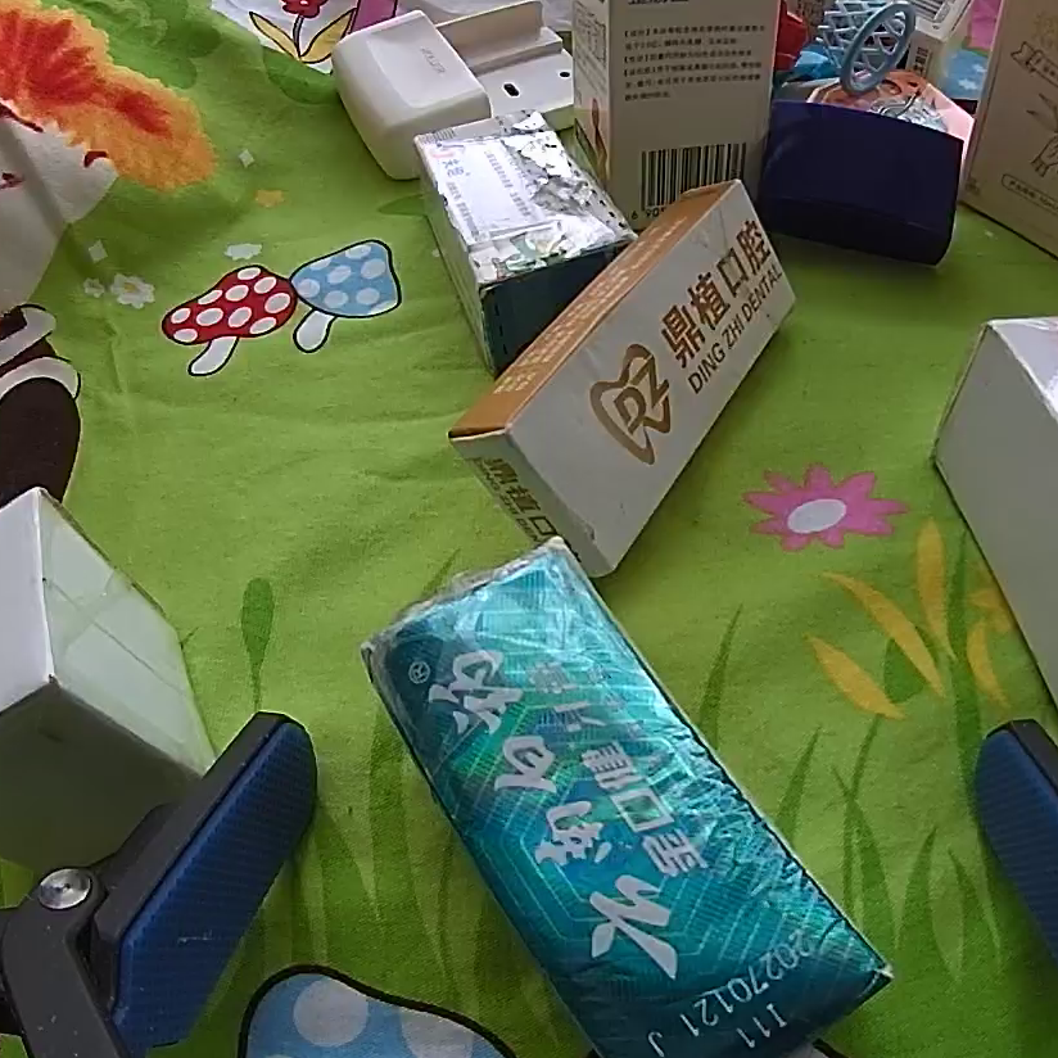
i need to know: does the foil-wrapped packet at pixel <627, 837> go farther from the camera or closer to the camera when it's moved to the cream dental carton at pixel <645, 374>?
Farther.
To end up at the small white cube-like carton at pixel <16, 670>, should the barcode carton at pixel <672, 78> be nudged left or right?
Left.
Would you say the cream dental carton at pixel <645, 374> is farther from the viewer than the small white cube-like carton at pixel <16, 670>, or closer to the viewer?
Farther.
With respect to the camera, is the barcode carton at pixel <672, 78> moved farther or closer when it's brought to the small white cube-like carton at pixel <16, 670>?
Closer.
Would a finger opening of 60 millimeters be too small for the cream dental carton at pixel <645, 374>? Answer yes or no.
No.
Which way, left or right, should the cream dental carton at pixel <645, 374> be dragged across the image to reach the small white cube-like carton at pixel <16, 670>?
Left.
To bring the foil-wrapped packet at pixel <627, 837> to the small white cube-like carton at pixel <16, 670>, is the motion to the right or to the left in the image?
Left.
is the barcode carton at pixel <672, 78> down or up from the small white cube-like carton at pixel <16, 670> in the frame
Up.
